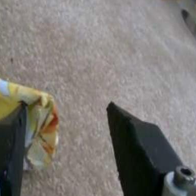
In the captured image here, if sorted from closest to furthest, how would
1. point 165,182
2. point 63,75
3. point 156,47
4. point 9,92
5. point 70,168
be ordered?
point 165,182 < point 9,92 < point 70,168 < point 63,75 < point 156,47

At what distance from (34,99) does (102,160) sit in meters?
0.114

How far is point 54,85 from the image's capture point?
244mm

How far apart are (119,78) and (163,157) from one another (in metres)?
0.263

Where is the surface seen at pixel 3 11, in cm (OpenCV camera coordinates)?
(-9.9, -6.9, 25.2)

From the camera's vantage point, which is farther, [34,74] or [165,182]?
[34,74]

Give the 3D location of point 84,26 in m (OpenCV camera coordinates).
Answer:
(-0.022, -0.079, 0.376)

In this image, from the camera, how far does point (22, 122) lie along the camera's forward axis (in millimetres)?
116

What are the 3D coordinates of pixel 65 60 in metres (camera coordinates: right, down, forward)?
(-0.038, -0.032, 0.284)

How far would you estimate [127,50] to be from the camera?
1.461ft

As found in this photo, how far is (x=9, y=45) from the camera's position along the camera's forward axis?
0.229 meters

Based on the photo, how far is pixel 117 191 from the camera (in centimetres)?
22.3

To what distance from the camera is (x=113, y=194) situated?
0.714 ft

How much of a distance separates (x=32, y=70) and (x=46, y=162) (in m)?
0.102

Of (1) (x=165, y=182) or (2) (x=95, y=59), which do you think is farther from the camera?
(2) (x=95, y=59)

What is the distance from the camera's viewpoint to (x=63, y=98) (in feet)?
0.792

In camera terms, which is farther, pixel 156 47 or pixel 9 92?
pixel 156 47

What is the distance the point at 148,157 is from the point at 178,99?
1.358 feet

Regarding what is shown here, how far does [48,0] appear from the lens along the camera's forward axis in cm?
34.0

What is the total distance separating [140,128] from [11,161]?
5.6 cm

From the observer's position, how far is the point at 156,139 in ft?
0.349

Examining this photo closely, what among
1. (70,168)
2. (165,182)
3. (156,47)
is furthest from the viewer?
(156,47)
